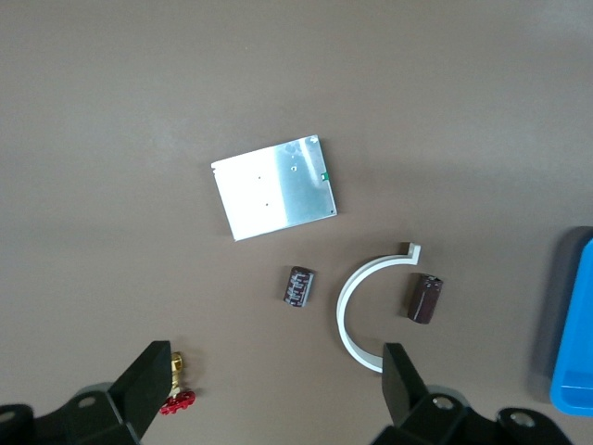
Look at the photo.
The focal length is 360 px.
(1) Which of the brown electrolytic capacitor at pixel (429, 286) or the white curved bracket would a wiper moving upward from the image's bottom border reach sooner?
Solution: the white curved bracket
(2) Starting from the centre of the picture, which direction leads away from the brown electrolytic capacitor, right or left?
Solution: left
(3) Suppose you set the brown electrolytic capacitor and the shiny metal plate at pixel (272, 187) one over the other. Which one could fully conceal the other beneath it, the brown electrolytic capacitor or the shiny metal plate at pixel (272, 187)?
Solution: the shiny metal plate
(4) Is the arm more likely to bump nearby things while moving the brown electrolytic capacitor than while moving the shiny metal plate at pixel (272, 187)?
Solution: no
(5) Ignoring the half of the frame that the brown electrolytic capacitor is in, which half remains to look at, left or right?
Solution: left
